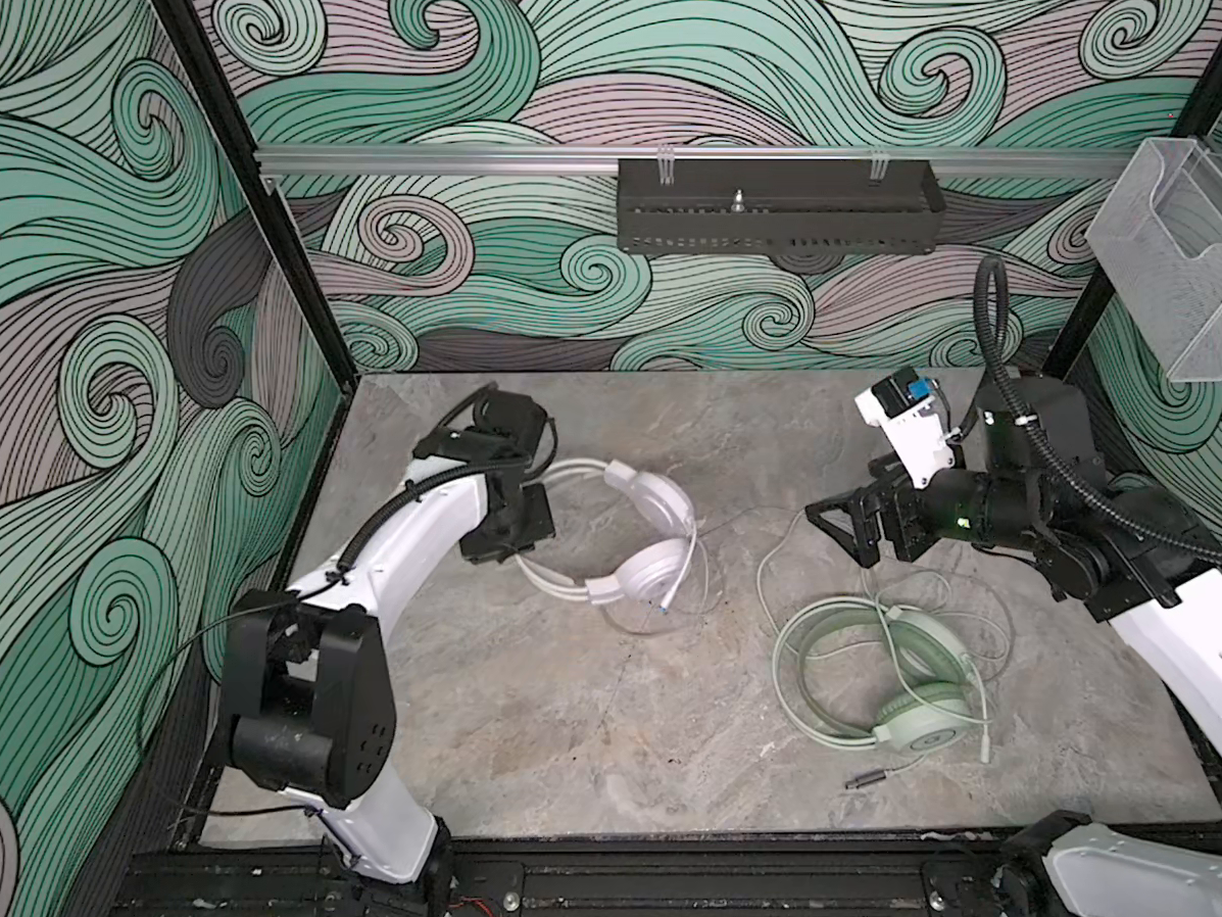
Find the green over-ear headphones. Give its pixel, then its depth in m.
(928, 714), 0.778 m
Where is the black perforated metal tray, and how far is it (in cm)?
(731, 206), 93.0 cm
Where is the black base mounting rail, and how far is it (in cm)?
(289, 891), 75.3 cm
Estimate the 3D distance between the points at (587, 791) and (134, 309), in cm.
71.4
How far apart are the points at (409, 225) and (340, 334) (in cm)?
25.5
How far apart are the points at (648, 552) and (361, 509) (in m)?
0.49
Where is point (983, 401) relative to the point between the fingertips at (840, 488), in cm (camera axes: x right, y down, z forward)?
6.1, -7.3, -17.1
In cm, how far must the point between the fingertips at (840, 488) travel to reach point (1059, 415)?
23.5
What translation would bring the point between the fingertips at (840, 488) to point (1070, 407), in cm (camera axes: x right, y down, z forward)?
10.4, -6.8, -20.3
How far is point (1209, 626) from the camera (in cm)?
43.3
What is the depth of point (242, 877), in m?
0.77
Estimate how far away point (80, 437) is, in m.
0.72
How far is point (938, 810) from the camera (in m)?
0.81
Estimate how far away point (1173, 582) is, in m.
0.44
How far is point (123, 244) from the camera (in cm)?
77.7
